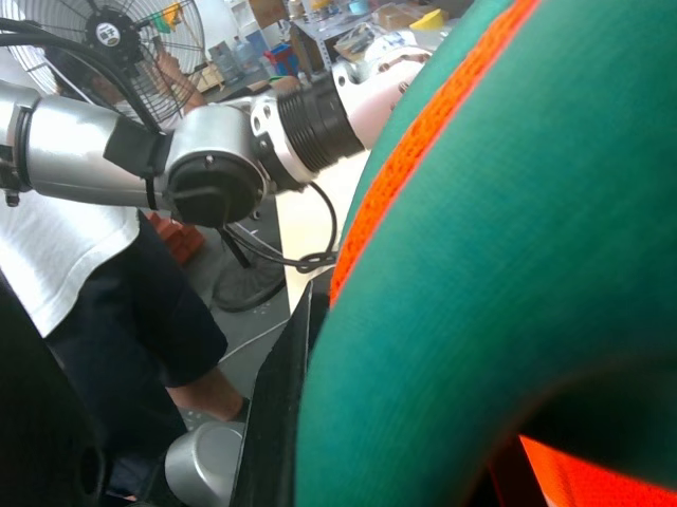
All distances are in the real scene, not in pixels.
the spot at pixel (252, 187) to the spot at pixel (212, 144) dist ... 3.5 centimetres.
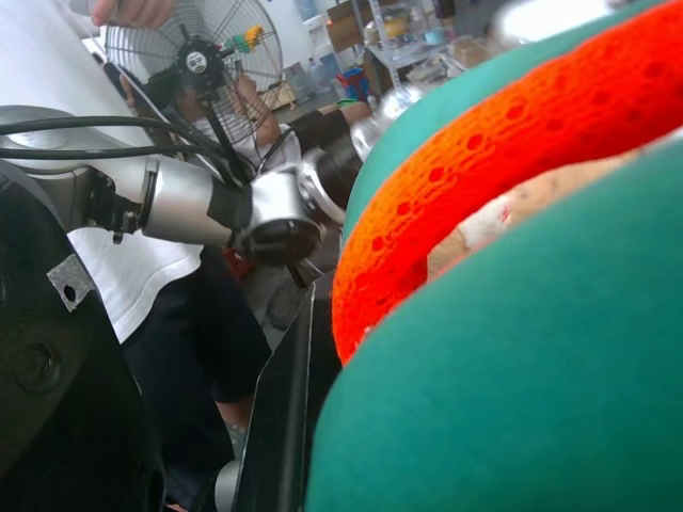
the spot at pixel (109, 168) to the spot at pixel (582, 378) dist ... 31.4 centimetres.
